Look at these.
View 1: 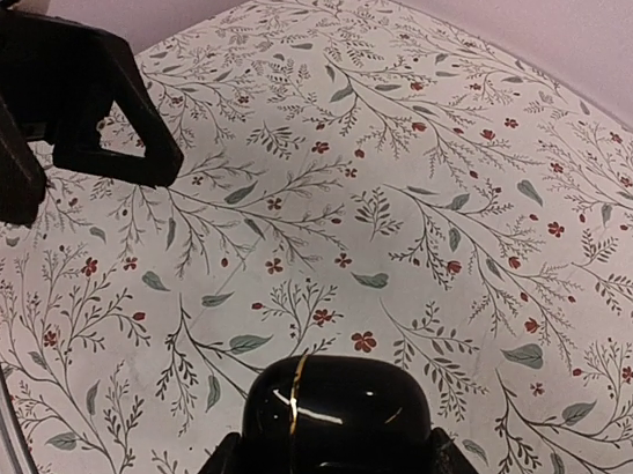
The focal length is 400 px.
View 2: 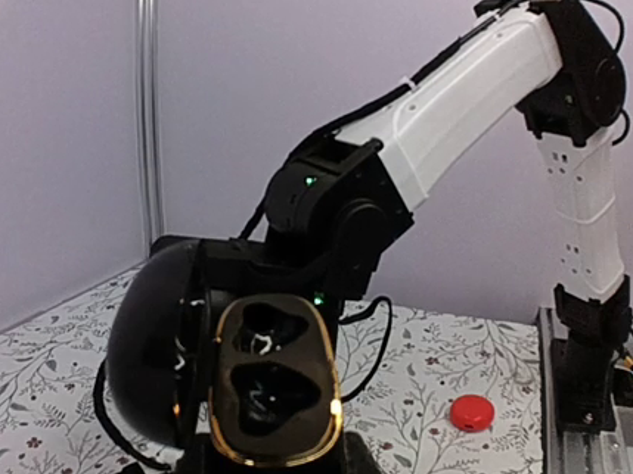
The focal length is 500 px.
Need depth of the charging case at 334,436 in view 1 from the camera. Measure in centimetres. 7.8
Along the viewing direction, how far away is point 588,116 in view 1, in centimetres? 39.0
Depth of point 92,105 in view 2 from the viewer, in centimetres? 77.6
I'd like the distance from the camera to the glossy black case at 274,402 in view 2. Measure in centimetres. 8.2
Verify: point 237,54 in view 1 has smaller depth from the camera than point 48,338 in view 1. no
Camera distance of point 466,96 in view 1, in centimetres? 41.4
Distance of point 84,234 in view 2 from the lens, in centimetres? 80.3
